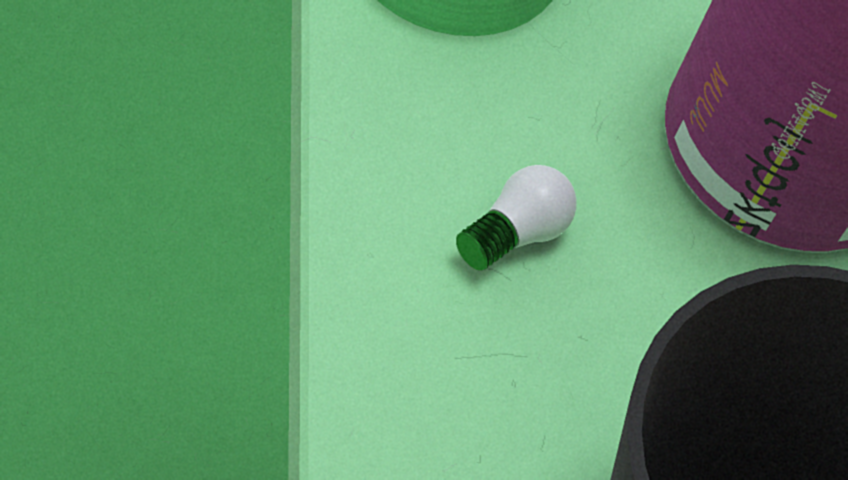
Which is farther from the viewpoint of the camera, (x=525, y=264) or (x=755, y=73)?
(x=525, y=264)

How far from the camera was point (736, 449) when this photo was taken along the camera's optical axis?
48.4cm

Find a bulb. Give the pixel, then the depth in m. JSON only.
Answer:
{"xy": [520, 216], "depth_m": 0.516}

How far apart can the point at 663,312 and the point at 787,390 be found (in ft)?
0.228

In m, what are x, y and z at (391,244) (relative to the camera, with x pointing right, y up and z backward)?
(-0.009, -0.001, -0.525)

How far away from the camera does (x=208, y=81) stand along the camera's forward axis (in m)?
1.556

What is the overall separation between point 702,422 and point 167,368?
98.8 cm

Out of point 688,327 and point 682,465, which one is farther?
point 682,465

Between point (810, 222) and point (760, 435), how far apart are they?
74 millimetres

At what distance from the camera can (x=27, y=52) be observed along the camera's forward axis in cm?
154.1

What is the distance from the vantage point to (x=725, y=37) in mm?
505

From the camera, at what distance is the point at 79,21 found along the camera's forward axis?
1564mm

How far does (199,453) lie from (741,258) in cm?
90.2

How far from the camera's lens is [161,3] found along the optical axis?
1.585 metres

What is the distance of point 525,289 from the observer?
1.721 feet

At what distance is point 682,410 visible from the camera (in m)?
0.461

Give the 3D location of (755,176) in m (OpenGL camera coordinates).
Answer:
(0.087, 0.017, -0.520)

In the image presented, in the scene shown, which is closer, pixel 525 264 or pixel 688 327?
pixel 688 327
